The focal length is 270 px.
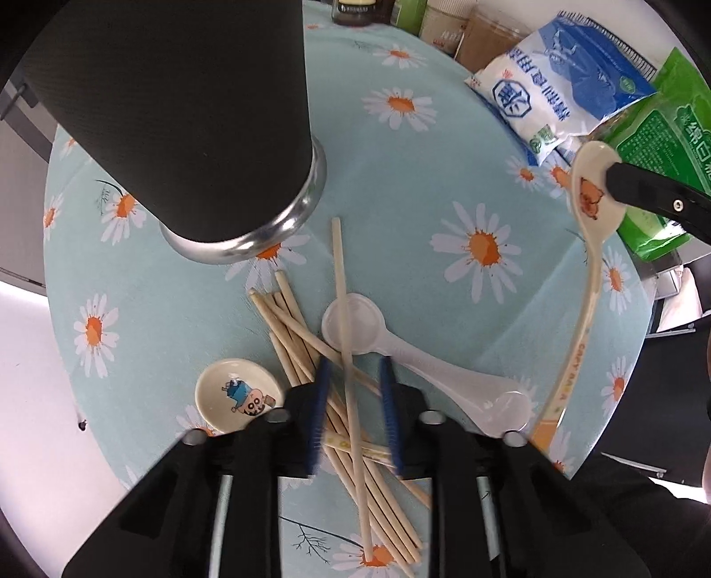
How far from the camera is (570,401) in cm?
14.4

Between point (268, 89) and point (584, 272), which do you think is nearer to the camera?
point (268, 89)

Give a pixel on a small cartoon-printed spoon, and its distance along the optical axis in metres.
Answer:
(238, 394), 0.129 metres

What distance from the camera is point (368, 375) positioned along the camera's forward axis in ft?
0.459

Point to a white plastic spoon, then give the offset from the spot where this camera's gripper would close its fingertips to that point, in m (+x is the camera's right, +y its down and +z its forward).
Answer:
(413, 360), offset (0.031, -0.001, 0.013)

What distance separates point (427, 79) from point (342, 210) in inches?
6.90

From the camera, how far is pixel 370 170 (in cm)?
16.5

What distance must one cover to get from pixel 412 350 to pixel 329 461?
0.076 metres

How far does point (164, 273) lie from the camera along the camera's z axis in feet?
0.465

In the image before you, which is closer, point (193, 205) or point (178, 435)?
point (193, 205)

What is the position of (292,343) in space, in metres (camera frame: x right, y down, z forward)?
(-0.033, 0.024, 0.136)

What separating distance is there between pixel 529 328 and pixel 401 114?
182mm

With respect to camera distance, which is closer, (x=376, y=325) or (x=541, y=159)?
(x=376, y=325)

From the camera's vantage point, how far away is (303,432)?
0.075 metres

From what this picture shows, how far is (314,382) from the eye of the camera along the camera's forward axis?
0.101 metres

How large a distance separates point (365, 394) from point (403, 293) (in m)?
0.058

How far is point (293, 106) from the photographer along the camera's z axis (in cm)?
9.3

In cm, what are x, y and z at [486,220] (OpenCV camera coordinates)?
(8.6, -5.1, 16.5)

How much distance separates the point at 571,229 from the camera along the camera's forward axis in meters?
0.172

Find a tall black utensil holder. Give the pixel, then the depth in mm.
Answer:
(187, 125), 60 mm
